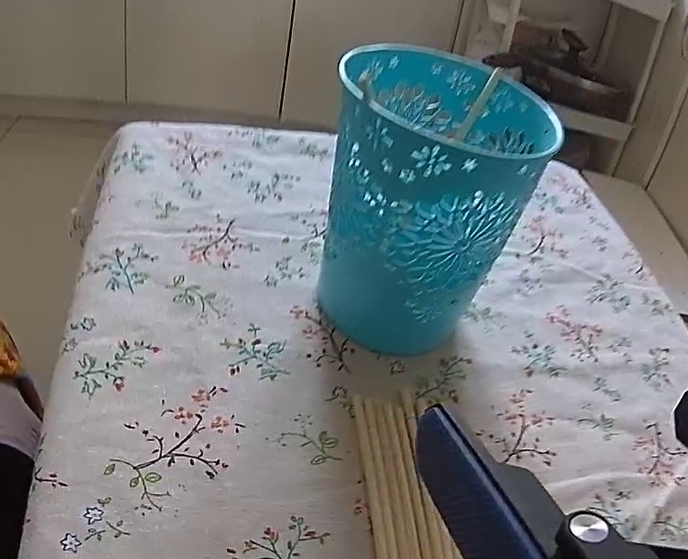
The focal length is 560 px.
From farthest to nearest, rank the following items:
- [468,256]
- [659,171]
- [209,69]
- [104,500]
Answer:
1. [209,69]
2. [659,171]
3. [468,256]
4. [104,500]

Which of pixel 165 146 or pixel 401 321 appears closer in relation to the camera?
pixel 401 321

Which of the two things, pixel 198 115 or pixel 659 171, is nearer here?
pixel 659 171

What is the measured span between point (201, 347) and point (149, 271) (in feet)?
0.237

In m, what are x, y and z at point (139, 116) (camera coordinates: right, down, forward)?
(-0.481, -0.395, 1.250)

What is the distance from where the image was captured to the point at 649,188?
3.390ft

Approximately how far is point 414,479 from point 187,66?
1133 mm

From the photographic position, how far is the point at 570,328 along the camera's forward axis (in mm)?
417

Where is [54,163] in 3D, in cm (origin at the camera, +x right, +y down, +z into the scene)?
(-63.8, -26.2, 111.7)

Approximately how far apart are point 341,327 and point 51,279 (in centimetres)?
72.3

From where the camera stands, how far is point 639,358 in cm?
40.7

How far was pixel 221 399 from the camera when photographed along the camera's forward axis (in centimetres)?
30.3

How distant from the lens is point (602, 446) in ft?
1.105

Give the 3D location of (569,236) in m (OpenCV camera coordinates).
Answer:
(0.220, -0.037, 0.511)

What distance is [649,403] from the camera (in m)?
0.372

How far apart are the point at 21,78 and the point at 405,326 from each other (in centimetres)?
124.2

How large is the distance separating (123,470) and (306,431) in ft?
0.330

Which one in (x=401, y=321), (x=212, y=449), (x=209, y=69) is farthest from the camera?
(x=209, y=69)

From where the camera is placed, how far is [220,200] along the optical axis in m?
0.433

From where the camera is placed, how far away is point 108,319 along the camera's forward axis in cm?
32.1

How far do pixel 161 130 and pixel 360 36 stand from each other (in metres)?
0.802

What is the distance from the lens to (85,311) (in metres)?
0.319

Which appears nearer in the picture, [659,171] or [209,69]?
[659,171]
